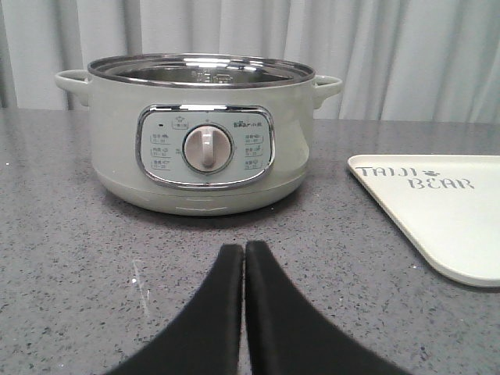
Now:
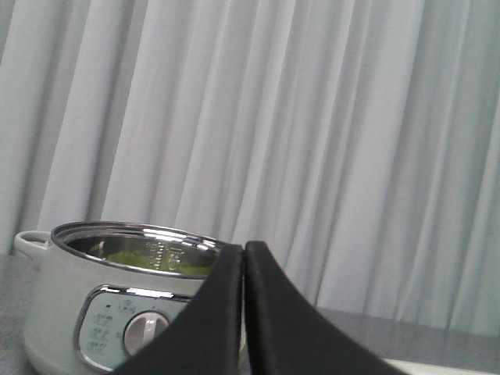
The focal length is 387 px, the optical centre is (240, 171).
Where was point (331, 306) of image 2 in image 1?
[396, 118]
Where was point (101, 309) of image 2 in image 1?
[155, 129]
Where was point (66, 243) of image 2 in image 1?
[106, 74]
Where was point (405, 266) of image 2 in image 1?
[483, 63]
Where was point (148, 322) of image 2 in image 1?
[204, 135]
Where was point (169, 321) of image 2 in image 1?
[226, 132]
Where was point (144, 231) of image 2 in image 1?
[185, 61]
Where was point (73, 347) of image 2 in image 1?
[139, 167]
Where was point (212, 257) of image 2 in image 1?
[261, 76]
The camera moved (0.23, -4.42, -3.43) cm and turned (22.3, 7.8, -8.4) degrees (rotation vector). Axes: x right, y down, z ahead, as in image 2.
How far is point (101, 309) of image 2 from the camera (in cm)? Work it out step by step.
In image 1: (155, 129)
Lens distortion: small
Without the rotation = (155, 129) rotated by (-22.3, -7.8, 8.4) degrees = (90, 267)
Parallax in y = 267 - 309 = -42 px
Pixels from centre = 267 - 171 = 96 px
Depth = (focal length * move down - pixels from centre * move ahead) / parallax = (387 * (-4.42) - 96 * (-3.43)) / (-42) = (-1710.54 - (-329.28)) / (-42) = -1381.26 / (-42) = 32.9 cm
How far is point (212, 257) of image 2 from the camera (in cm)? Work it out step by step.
In image 1: (261, 76)
Lens distortion: small
Without the rotation = (261, 76) rotated by (-22.3, -7.8, 8.4) degrees = (210, 229)
Parallax in y = 229 - 257 = -28 px
Pixels from centre = 229 - 171 = 58 px
Depth = (focal length * move down - pixels from centre * move ahead) / parallax = (387 * (-4.42) - 58 * (-3.43)) / (-28) = (-1710.54 - (-198.94)) / (-28) = -1511.6 / (-28) = 54.0 cm
